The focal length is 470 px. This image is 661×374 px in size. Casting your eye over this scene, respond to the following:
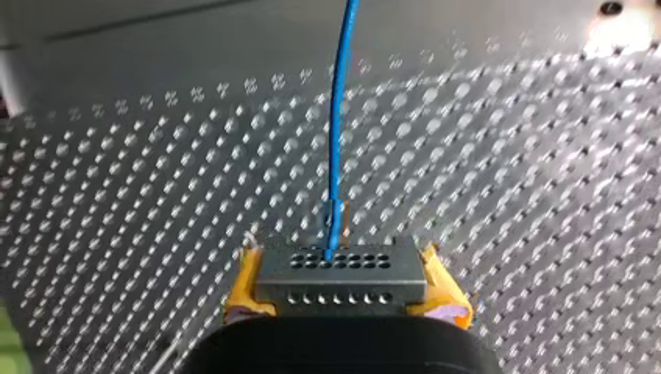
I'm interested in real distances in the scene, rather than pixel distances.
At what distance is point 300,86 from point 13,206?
0.861 ft

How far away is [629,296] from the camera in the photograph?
33.0cm

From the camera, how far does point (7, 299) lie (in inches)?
16.50

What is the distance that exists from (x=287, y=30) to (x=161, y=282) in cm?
22.5

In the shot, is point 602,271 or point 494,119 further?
point 602,271

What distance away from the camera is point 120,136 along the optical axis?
350 mm

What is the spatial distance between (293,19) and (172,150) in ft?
0.428

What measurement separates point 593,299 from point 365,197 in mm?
177

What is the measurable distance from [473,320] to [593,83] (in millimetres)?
182

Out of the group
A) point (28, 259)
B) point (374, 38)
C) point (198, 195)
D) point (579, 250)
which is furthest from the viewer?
point (28, 259)

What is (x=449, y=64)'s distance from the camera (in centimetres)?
29.8

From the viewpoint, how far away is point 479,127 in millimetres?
308

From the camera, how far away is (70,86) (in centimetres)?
34.3

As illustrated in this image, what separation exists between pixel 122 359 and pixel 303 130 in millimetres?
271

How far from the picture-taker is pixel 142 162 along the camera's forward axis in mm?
355

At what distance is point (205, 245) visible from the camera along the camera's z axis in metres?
0.369

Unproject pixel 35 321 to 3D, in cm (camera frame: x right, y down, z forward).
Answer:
(-26.7, 10.9, 42.2)

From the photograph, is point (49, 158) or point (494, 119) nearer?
point (494, 119)

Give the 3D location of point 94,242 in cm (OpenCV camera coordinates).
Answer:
(-19.5, 3.5, 38.7)

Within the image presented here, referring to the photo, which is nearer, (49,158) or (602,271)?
(602,271)

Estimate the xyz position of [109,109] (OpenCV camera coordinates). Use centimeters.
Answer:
(-16.2, -6.6, 34.4)

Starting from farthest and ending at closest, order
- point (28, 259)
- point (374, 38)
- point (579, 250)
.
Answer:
point (28, 259) → point (579, 250) → point (374, 38)

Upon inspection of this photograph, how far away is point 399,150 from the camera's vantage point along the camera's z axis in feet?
1.051
